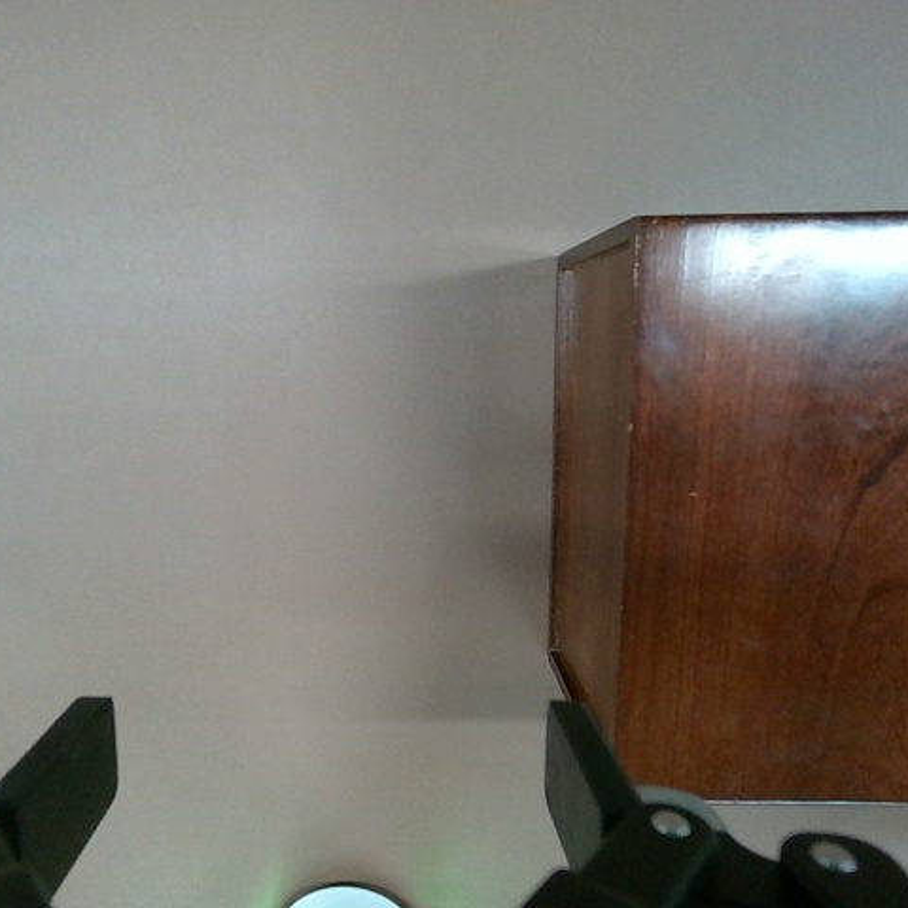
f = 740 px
fingertip move to the box at pixel (787, 513):
Right by 24.0 centimetres, up by 1.2 centimetres, forward by 24.6 centimetres
